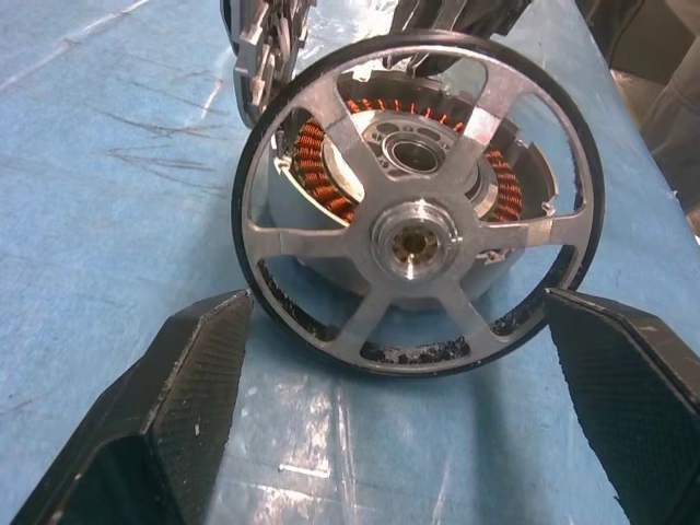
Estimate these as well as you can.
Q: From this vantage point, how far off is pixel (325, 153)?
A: 13.7 cm.
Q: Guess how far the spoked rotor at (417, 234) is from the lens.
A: 9.3 cm.
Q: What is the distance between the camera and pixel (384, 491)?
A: 10.6 cm.
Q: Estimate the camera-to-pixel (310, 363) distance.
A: 12.1 cm.
